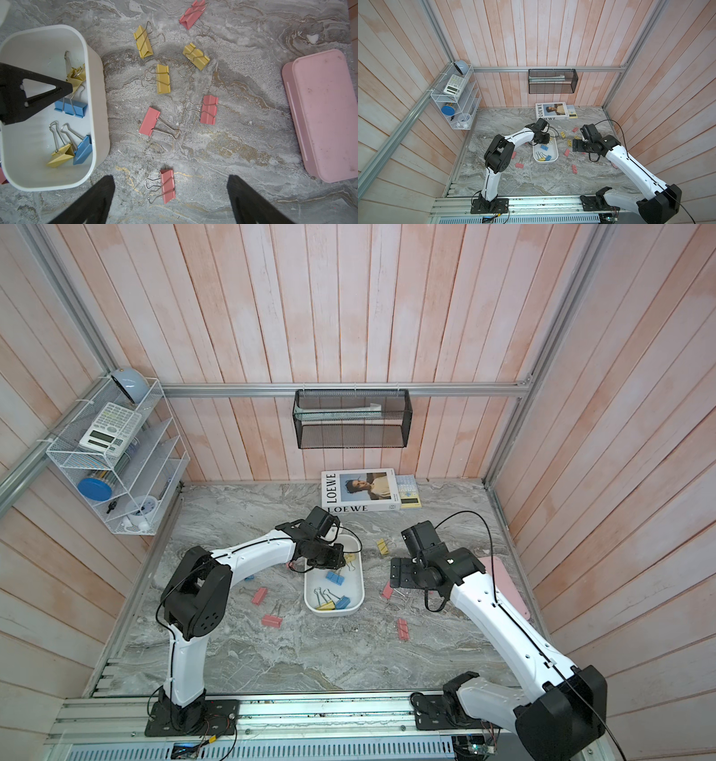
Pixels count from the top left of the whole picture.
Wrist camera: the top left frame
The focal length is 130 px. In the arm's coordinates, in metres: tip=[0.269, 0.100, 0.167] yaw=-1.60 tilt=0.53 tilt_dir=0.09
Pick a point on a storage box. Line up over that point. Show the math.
Storage box: at (100, 116)
Spot straight below the gripper: (177, 142)
Error right in the picture ≈ -0.138 m
Error up in the picture ≈ 0.048 m
Picture right, in the arm's axes = (cos(yaw), sin(yaw)) = (cos(-1.60), sin(-1.60)) = (-0.029, -1.000)
Picture up, in the arm's axes = (-sin(yaw), cos(yaw)) = (1.000, -0.029)
Move = error right × picture right + error up × picture up = -0.138 × (-0.029, -1.000) + 0.048 × (1.000, -0.029) = (0.052, 0.137) m
Goal = tip + move = (0.269, 0.100) + (0.052, 0.137) = (0.321, 0.237) m
Distance to move = √(0.052² + 0.137²) = 0.147 m
Lined up to begin with (within 0.02 m)? 0.147 ≥ 0.02, so no
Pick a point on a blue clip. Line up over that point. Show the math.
Blue clip: at (70, 107)
Spot straight below the gripper: (177, 142)
Error right in the picture ≈ -0.215 m
Error up in the picture ≈ 0.063 m
Picture right, in the arm's axes = (cos(yaw), sin(yaw)) = (cos(-1.60), sin(-1.60)) = (-0.029, -1.000)
Picture up, in the arm's axes = (-sin(yaw), cos(yaw)) = (1.000, -0.029)
Move = error right × picture right + error up × picture up = -0.215 × (-0.029, -1.000) + 0.063 × (1.000, -0.029) = (0.069, 0.213) m
Goal = tip + move = (0.269, 0.100) + (0.069, 0.213) = (0.338, 0.313) m
Distance to move = √(0.069² + 0.213²) = 0.224 m
Lined up to begin with (within 0.02 m)? 0.224 ≥ 0.02, so no
